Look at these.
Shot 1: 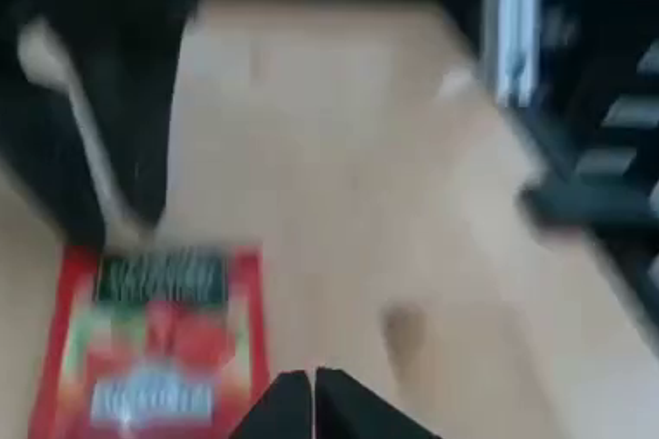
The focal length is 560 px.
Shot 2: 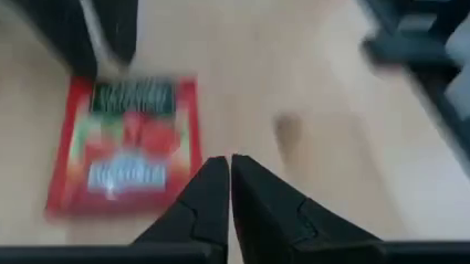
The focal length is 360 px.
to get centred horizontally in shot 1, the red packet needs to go right.
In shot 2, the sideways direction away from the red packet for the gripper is right.
